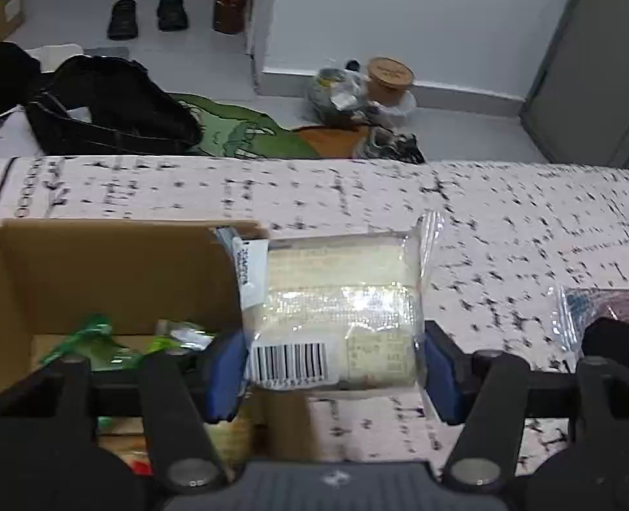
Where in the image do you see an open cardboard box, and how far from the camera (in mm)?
(15,274), 242 mm

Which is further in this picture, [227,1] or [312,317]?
[227,1]

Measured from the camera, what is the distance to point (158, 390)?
0.086 m

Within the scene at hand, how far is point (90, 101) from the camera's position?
34.09 inches

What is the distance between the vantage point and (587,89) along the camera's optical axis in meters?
1.243

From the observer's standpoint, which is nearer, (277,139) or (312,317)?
(312,317)

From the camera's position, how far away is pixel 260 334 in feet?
0.452

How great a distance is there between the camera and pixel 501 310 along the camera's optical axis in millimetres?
367

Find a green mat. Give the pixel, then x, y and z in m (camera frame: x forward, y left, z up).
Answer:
(243, 134), at (1.228, 0.186, 0.313)

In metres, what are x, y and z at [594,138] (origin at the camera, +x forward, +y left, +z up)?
(1.234, -0.833, 0.335)

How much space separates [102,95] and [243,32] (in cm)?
88.0

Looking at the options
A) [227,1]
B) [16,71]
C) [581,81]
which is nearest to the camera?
[16,71]

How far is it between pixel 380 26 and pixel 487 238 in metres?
1.076

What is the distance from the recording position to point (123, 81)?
96.4 centimetres

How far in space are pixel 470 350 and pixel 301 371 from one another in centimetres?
24.1

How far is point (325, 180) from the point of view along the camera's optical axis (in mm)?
432

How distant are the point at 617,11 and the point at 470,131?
624 millimetres

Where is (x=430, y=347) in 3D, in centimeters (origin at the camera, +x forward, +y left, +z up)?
(12.8, -3.1, -2.6)

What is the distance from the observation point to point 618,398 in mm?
79
